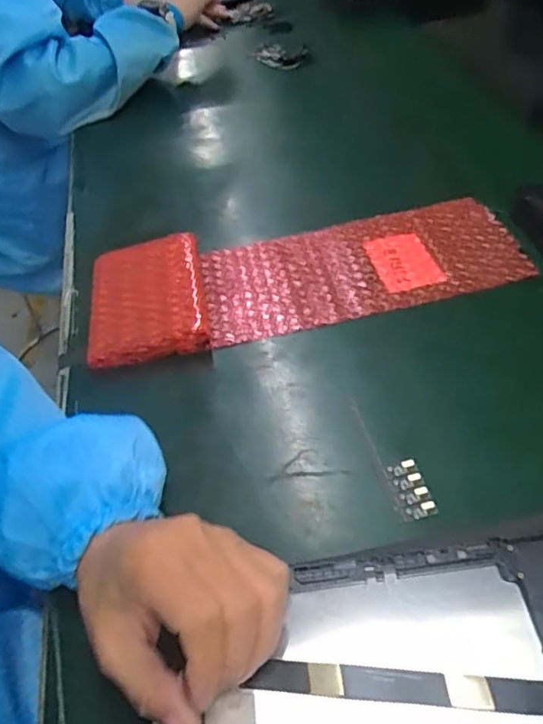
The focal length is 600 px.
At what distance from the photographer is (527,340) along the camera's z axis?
430 millimetres

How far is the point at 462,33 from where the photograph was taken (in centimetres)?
98.5

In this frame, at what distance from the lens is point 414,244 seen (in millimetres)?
518

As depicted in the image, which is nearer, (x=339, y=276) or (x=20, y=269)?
(x=339, y=276)

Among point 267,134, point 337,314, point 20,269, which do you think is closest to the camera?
point 337,314

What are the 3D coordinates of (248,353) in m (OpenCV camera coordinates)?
(-0.017, -0.006, 0.455)

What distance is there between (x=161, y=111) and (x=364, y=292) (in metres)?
0.534

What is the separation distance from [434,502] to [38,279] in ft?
2.797

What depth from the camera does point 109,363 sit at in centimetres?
45.6

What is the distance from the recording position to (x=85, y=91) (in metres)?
0.720

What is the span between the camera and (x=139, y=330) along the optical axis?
462 mm

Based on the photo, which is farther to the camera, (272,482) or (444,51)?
(444,51)

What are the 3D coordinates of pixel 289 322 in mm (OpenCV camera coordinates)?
(14, -31, 468)

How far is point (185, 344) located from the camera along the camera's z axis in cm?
45.3

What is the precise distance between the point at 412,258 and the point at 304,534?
0.258 metres

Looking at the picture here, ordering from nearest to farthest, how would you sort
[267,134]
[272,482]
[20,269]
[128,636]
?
[128,636] → [272,482] → [267,134] → [20,269]

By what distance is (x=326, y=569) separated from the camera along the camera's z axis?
31.0 centimetres

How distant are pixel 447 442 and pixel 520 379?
0.243ft

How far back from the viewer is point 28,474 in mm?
315

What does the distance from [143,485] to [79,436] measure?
0.150ft

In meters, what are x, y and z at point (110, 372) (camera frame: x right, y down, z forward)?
(-0.122, 0.008, 0.454)

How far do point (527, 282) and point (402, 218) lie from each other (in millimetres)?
125

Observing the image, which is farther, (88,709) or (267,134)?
(267,134)
